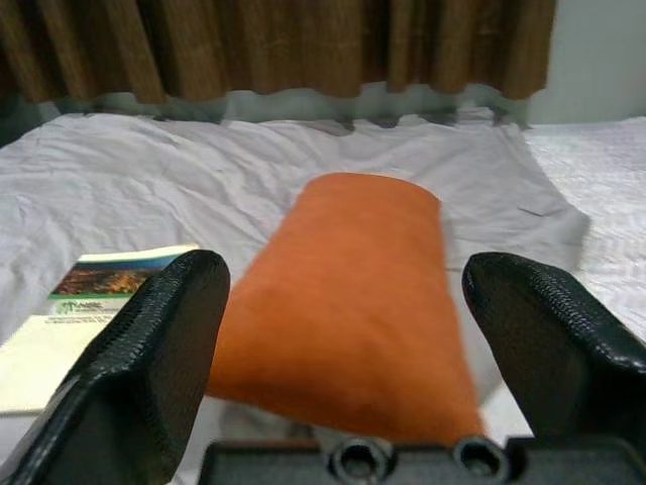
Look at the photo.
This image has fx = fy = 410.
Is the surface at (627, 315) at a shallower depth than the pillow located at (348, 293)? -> no
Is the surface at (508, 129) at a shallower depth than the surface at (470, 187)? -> no
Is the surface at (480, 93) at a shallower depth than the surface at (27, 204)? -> no
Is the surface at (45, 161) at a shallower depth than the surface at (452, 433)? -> no
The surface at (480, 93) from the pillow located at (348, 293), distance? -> I get 918 mm.
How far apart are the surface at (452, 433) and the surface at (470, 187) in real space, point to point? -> Roughly 577 mm in a straight line.
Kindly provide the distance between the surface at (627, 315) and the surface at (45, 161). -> Estimated: 1125 mm.
